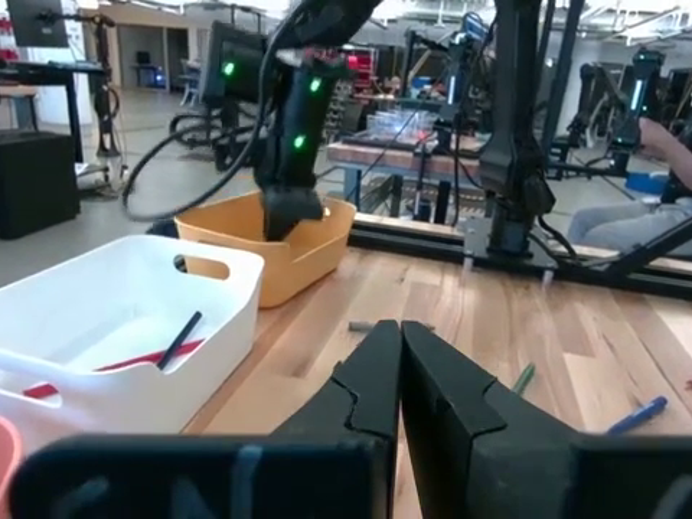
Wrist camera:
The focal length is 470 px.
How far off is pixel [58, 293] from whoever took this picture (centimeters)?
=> Depth: 36.6 cm.
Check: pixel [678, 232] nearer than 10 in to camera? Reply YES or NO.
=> NO
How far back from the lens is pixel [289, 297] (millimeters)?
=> Its depth is about 508 mm.
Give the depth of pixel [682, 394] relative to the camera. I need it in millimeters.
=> I'd say 398 mm.
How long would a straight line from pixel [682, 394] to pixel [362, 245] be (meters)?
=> About 0.427 m, straight-line.
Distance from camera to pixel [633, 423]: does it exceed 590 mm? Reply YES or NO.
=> NO
